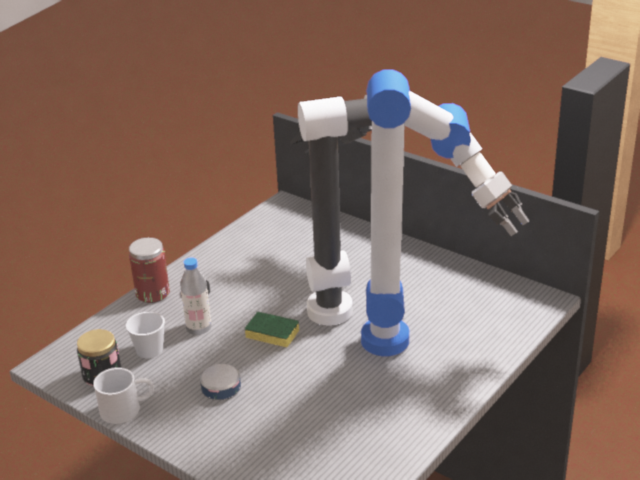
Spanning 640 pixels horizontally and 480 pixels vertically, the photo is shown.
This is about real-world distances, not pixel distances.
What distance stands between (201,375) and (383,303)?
16.39 inches

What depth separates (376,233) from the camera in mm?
2146

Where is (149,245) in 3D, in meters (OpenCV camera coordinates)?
(-0.402, 0.013, 2.447)

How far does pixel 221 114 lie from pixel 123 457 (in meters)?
2.374

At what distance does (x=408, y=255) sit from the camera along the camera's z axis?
2619 millimetres

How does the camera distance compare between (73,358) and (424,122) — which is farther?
(73,358)

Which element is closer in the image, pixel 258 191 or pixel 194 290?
pixel 194 290

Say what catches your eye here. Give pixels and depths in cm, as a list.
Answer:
- sponge (272, 329): 233.7 cm
- mug (119, 395): 210.1 cm

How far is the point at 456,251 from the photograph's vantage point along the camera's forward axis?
261.7 centimetres

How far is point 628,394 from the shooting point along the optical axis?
10.891 feet

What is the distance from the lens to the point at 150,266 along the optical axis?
7.968 ft

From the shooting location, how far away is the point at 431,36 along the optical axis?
5.911m

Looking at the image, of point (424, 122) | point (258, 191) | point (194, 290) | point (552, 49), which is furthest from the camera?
point (552, 49)

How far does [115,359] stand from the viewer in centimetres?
222.5

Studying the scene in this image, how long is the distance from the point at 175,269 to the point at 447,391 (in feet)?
2.621

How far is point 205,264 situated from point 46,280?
61.83 inches

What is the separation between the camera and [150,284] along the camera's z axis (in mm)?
2455

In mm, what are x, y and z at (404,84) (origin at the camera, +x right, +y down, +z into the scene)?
(163, -299, 1996)
